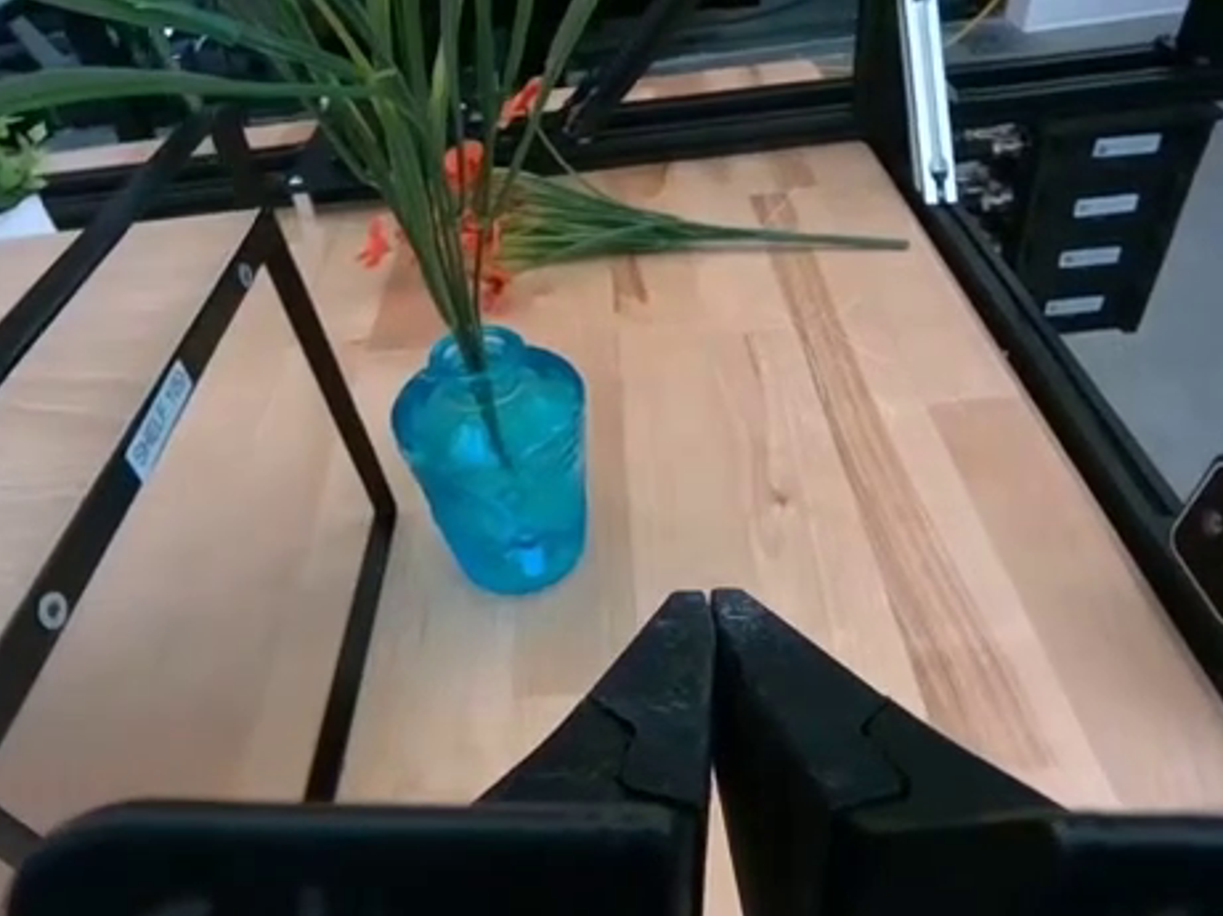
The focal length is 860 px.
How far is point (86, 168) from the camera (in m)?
0.705
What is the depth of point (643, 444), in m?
0.406
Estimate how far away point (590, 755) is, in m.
0.064
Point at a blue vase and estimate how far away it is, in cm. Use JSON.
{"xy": [502, 487], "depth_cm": 30.5}
